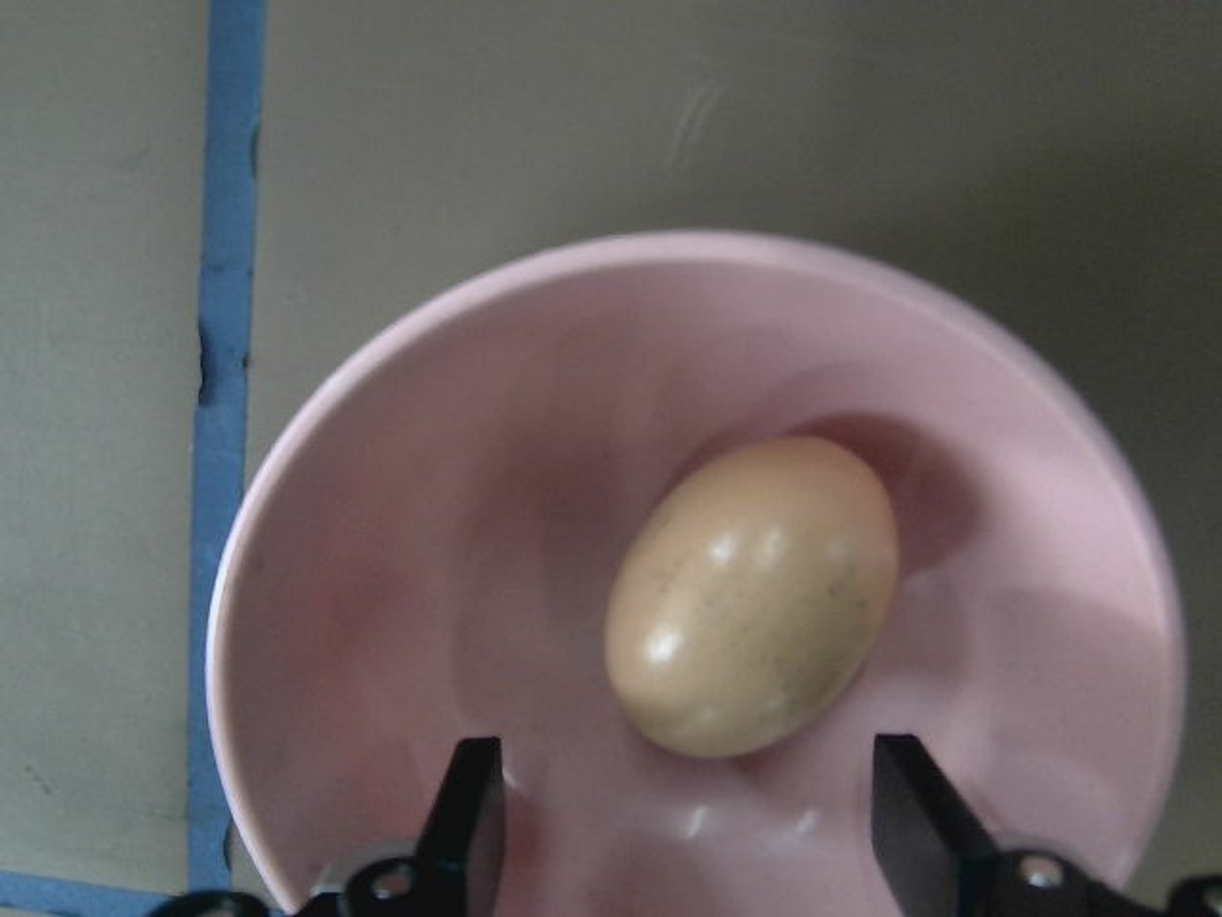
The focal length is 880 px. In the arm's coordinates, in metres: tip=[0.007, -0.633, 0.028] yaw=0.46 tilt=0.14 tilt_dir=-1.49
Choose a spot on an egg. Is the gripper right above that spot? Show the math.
Egg: pixel (753, 591)
Spot straight below the gripper: (682, 739)
Error right in the picture ~ 0.010 m
Error up in the picture ~ 0.043 m
Picture right, in the arm's axes = (cos(yaw), sin(yaw)) = (cos(0.46), sin(0.46)) = (0.896, 0.444)
Picture up, in the arm's axes = (-sin(yaw), cos(yaw)) = (-0.444, 0.896)
Move = error right * picture right + error up * picture up = 0.010 * (0.896, 0.444) + 0.043 * (-0.444, 0.896) = (-0.010, 0.043) m
New position = tip + move = (0.007, -0.633) + (-0.010, 0.043) = (-0.003, -0.590) m
Length of the move = sqrt((-0.010)**2 + 0.043**2) = 0.044 m
Lined up (within 0.02 m)? 0.044 >= 0.02, so no
